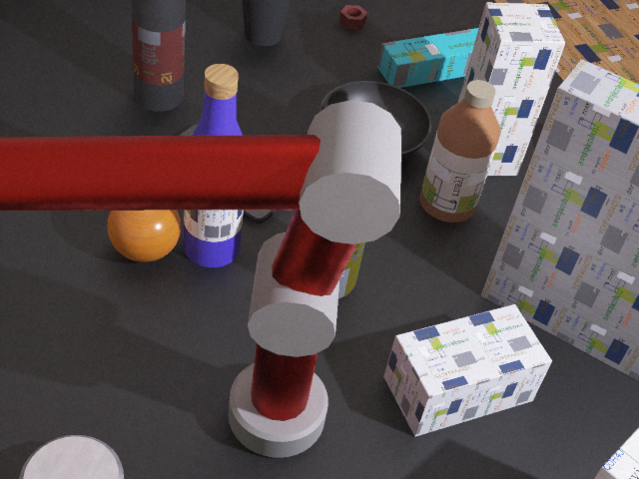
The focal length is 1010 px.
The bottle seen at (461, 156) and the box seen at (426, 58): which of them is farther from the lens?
The box
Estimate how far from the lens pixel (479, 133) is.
104.9 centimeters
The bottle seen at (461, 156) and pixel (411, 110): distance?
17.8 centimeters
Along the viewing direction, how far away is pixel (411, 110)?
122.4 centimeters
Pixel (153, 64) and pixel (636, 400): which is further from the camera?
Pixel (153, 64)
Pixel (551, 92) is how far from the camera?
132.2 centimeters
